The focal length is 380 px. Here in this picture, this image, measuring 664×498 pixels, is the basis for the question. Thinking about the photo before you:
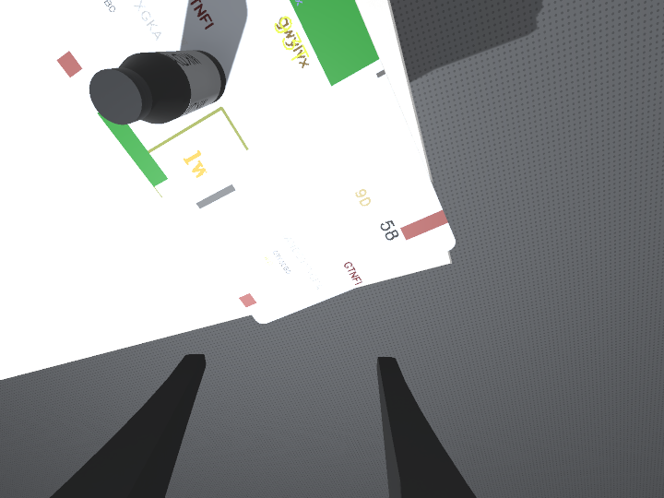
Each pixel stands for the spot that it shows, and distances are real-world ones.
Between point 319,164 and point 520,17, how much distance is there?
0.885 meters

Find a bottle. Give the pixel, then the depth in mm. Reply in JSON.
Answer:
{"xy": [158, 87], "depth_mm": 235}

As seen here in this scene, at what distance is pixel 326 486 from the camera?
193.4 centimetres

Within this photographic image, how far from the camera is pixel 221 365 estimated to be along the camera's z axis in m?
1.562

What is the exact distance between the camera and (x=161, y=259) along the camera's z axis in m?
0.433

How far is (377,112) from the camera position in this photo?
0.344 m

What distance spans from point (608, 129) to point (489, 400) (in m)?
1.103

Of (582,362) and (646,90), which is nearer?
(646,90)

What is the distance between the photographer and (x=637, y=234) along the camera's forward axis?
1.189 m

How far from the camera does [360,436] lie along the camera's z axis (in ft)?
5.680

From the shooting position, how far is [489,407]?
159.4 centimetres

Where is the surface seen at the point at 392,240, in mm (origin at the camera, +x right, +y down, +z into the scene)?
(65, -9, 405)

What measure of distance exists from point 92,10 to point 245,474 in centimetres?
210.7

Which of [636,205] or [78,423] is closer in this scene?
[636,205]

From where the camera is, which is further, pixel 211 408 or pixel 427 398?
pixel 211 408

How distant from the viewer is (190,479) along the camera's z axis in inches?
77.50

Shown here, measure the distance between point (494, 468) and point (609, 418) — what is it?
54.8 centimetres

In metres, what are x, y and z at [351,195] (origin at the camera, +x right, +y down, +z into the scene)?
(0.020, -0.054, 0.383)
